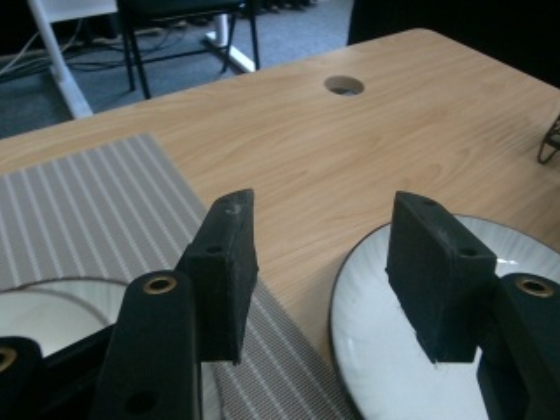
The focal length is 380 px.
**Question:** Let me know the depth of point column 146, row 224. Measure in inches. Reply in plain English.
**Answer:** Point column 146, row 224 has a depth from the camera of 11.8 in.

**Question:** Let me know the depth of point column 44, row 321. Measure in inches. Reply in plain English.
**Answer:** Point column 44, row 321 has a depth from the camera of 6.8 in.

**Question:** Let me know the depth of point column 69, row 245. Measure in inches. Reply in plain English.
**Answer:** Point column 69, row 245 has a depth from the camera of 11.1 in.

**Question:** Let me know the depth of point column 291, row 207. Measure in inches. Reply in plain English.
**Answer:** Point column 291, row 207 has a depth from the camera of 12.6 in.

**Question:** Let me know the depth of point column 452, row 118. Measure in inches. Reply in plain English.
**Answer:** Point column 452, row 118 has a depth from the camera of 16.9 in.

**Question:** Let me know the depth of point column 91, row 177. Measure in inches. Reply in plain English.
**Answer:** Point column 91, row 177 has a depth from the camera of 13.1 in.

